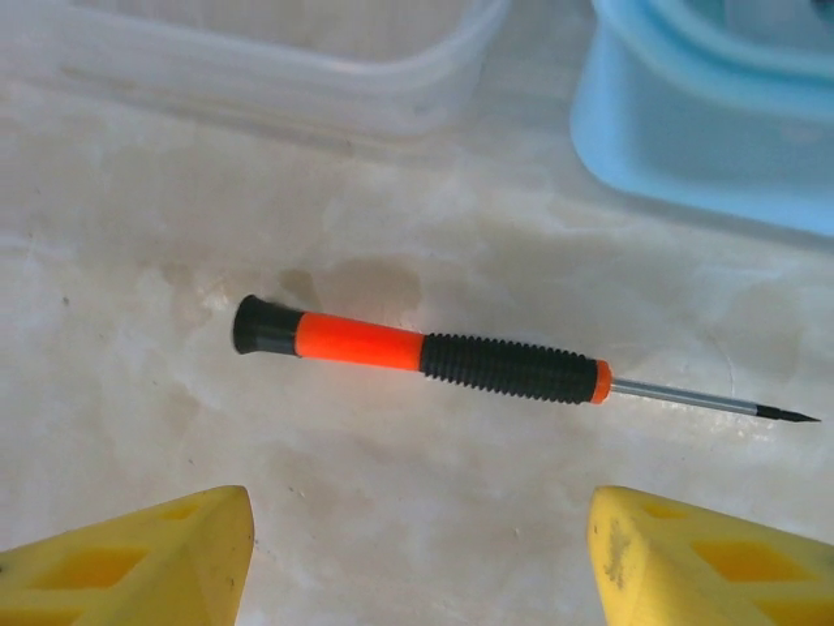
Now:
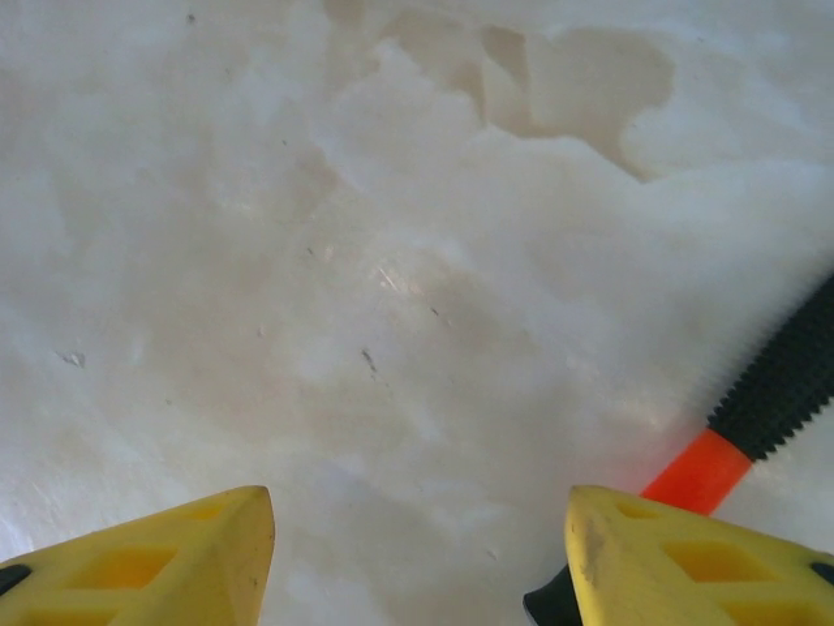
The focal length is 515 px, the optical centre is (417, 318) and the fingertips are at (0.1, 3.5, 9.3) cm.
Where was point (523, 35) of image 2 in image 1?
[309, 274]
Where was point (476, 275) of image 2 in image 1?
[312, 454]
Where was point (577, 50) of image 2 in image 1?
[350, 276]
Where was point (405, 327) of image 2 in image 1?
[271, 504]
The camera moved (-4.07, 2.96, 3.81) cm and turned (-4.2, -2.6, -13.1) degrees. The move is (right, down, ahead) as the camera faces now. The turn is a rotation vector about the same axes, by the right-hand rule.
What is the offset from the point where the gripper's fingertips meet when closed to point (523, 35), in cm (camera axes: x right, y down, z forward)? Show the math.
Match in image 1: (309, 274)
Lens distortion: small
Without the rotation = (309, 274) rotated by (4.2, 2.6, 13.1) degrees = (349, 216)
Disparity in y = 216 - 35 = 181 px
Pixels from centre = 216 - 318 = -102 px
Depth = (focal length × move down - pixels from centre × move ahead) / disparity = (515 × 2.96 - (-102) × 3.81) / 181 = (1524.4 - (-388.62)) / 181 = 1913.02 / 181 = 10.6 cm
Right of the camera = (x - centre x) × depth / focal length = (523 - 417) × 10.6 / 515 = 2.2 cm
Down from the camera = (y - centre y) × depth / focal length = (35 - 318) × 10.6 / 515 = -5.8 cm
From the fingertips = (right, down, depth) - fingertips = (2.2, -5.8, 10.6) - (0.1, 3.5, 9.3) = (2.1, -9.3, 1.3) cm
Would closing now pinch that exact spot? no
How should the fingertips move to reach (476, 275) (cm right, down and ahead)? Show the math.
Match in image 1: (312, 454)
Lens distortion: small
Without the rotation = (312, 454) rotated by (4.2, 2.6, 13.1) degrees = (314, 390)
Disparity in x = 314 - 476 = -162 px
Pixels from centre = 314 - 417 = -103 px
Depth = (focal length × move right - pixels from centre × move ahead) / disparity = (515 × (-4.07) - (-103) × 3.81) / (-162) = (-2096.05 - (-392.43)) / (-162) = -1703.62 / (-162) = 10.5 cm
Right of the camera = (x - centre x) × depth / focal length = (476 - 417) × 10.5 / 515 = 1.2 cm
Down from the camera = (y - centre y) × depth / focal length = (275 - 318) × 10.5 / 515 = -0.9 cm
From the fingertips = (right, down, depth) - fingertips = (1.2, -0.9, 10.5) - (0.1, 3.5, 9.3) = (1.1, -4.4, 1.2) cm
Would closing now pinch that exact spot? no
